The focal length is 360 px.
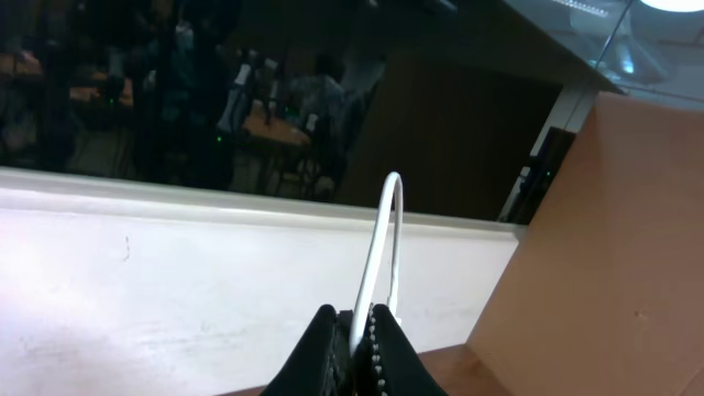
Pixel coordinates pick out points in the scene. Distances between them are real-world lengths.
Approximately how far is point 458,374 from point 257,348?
22.32 inches

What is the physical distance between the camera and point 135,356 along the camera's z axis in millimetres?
528

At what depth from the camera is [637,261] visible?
743 millimetres

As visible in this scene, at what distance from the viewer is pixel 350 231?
634 millimetres

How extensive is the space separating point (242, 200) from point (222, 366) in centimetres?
30.7

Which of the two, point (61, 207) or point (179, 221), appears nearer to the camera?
point (61, 207)

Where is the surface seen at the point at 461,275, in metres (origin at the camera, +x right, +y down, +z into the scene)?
(0.266, 0.191, 0.888)

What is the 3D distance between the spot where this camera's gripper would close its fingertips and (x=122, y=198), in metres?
0.446

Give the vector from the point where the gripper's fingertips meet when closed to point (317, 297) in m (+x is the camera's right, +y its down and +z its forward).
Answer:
(-0.068, 0.150, 0.569)

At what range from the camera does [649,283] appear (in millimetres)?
724

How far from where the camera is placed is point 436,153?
75.7 centimetres

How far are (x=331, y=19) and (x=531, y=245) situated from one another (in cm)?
74.5

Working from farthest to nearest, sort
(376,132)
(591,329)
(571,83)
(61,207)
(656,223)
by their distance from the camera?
(571,83) → (591,329) → (656,223) → (376,132) → (61,207)

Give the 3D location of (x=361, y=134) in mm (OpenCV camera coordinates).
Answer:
(12, -116, 649)

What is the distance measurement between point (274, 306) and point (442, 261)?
39.9 cm

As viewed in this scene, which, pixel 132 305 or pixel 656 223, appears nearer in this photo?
pixel 132 305

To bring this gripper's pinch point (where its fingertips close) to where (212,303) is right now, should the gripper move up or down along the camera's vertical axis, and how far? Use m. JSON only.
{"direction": "down", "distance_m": 0.129}

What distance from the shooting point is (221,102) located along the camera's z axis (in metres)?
0.511

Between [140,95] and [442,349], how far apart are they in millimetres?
948

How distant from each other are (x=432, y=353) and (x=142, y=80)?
0.916m

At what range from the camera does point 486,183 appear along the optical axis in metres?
0.882

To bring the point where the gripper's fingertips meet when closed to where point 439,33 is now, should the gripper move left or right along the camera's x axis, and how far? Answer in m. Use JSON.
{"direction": "right", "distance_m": 0.153}

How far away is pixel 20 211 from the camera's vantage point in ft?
1.268

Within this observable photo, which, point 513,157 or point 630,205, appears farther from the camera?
point 513,157

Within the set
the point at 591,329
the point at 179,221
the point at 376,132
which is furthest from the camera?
the point at 591,329

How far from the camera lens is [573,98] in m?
0.909

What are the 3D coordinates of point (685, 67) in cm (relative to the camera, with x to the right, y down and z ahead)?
(84.0, -33.2, 89.8)
